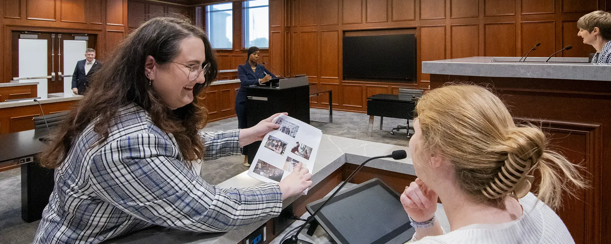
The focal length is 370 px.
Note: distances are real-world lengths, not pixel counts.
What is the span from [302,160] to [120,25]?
350 inches

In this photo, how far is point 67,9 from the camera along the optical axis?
788cm

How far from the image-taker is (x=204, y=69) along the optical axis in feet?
3.70

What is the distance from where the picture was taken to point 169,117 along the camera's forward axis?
1.02 meters

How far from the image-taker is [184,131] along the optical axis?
109 centimetres

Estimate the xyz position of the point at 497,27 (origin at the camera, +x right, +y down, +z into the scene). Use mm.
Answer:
(3671, -1804, 7152)

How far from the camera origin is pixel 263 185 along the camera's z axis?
1.07m

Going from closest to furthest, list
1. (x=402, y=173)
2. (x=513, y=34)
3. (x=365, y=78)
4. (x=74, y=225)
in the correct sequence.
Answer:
(x=74, y=225), (x=402, y=173), (x=513, y=34), (x=365, y=78)

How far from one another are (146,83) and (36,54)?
8.51 m

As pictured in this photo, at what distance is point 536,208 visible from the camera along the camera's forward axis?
76 cm

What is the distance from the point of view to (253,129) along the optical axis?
1.44 meters

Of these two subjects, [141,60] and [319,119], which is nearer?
[141,60]

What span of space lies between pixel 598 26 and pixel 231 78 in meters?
7.06

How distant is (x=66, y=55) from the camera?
26.6 ft

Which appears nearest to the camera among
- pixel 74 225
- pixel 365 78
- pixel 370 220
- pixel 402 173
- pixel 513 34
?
pixel 74 225

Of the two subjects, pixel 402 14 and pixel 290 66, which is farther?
pixel 290 66

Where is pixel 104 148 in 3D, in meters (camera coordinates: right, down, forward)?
(-0.44, 0.06, 0.82)

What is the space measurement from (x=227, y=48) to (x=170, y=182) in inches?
390

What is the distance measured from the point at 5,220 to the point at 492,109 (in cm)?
388

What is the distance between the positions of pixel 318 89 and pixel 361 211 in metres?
5.96

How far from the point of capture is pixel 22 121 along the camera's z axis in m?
4.46

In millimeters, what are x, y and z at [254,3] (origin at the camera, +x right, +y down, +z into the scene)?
(-1338, -3083, 9727)

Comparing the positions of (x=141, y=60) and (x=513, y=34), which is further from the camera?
(x=513, y=34)
